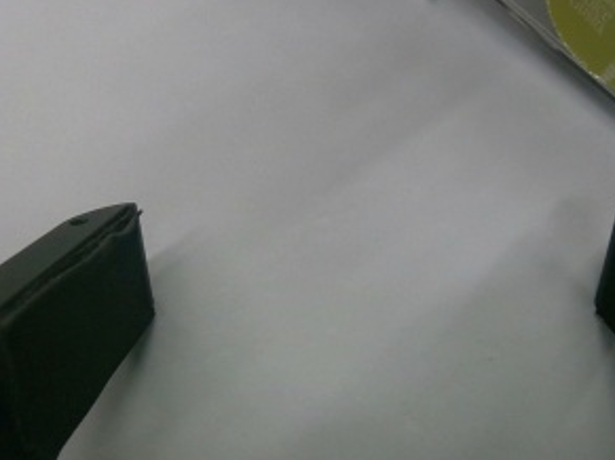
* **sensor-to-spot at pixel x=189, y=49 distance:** 12.7 cm
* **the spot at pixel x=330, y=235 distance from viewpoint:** 10.4 cm
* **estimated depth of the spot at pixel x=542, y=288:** 9.5 cm
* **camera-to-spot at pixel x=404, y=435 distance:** 8.7 cm
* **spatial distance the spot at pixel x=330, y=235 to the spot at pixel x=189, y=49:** 6.7 cm
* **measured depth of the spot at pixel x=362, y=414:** 8.9 cm
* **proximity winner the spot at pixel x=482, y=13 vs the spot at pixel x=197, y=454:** The spot at pixel x=197, y=454
